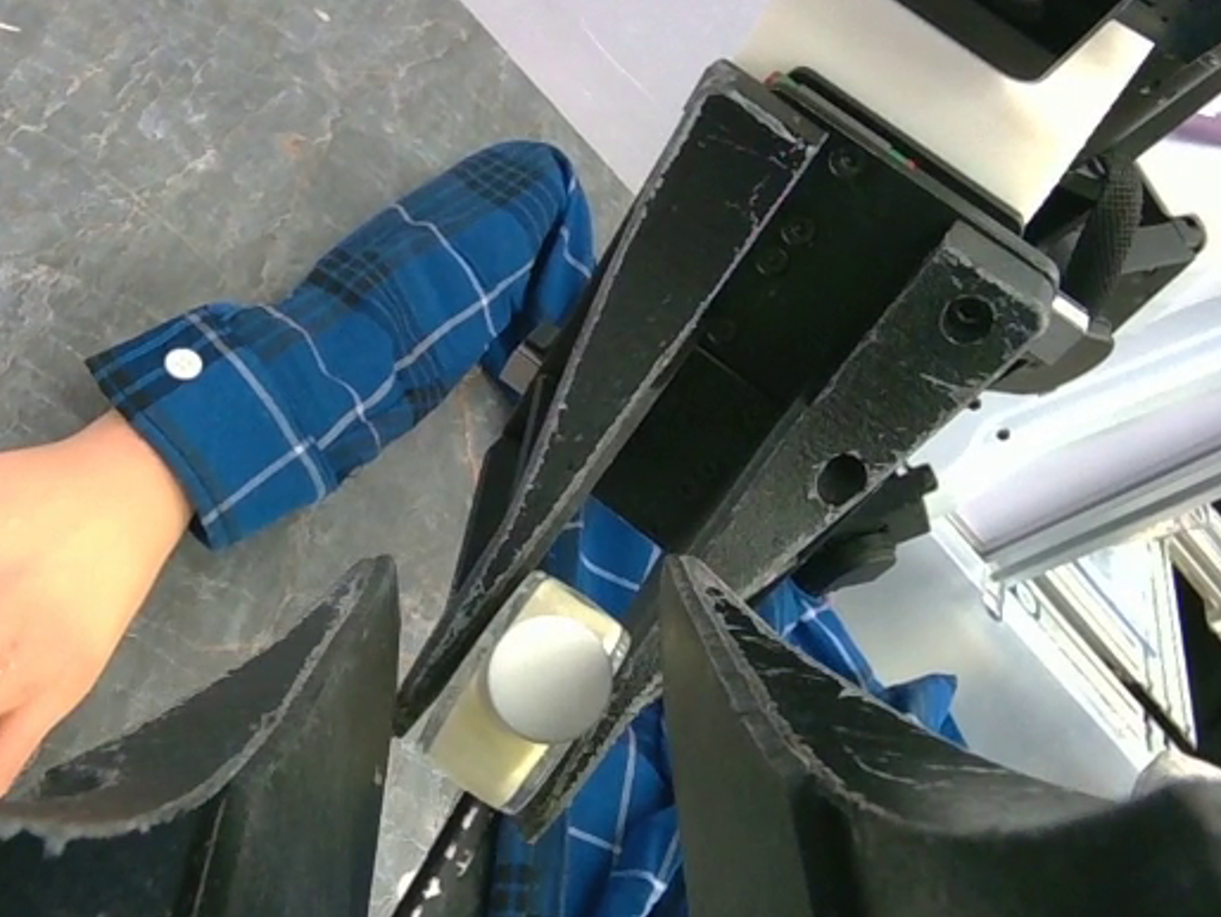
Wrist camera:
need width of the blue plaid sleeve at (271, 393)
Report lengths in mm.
The blue plaid sleeve at (271, 393) has a width of 84 millimetres.

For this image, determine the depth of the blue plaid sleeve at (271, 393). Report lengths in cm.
From the lens, the blue plaid sleeve at (271, 393) is about 38.1 centimetres away.

